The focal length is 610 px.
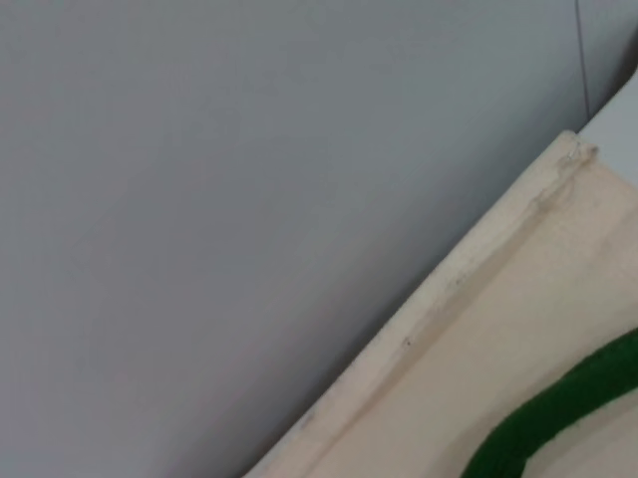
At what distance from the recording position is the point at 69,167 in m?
0.20

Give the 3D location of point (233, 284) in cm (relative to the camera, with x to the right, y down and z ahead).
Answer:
(-3.5, 1.9, 26.7)

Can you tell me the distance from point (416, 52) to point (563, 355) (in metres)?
0.14

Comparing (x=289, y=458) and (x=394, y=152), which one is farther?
(x=394, y=152)

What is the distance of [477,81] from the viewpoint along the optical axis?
30.3 cm

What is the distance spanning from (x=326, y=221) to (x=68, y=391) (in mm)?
131

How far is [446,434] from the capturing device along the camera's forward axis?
0.22m

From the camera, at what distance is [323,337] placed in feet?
1.06

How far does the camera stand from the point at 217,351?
280 mm

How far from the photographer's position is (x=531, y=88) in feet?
1.09

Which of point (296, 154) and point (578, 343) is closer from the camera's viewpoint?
point (578, 343)

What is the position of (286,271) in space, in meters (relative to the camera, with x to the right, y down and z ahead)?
(-0.012, 0.014, 0.283)

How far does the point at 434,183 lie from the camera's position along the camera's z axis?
319mm

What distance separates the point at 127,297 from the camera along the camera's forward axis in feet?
0.78

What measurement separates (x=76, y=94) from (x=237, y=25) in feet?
0.20

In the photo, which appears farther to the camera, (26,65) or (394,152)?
(394,152)

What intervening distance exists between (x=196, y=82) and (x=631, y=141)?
21.2cm

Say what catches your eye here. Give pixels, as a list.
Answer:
- green handle (558, 408)
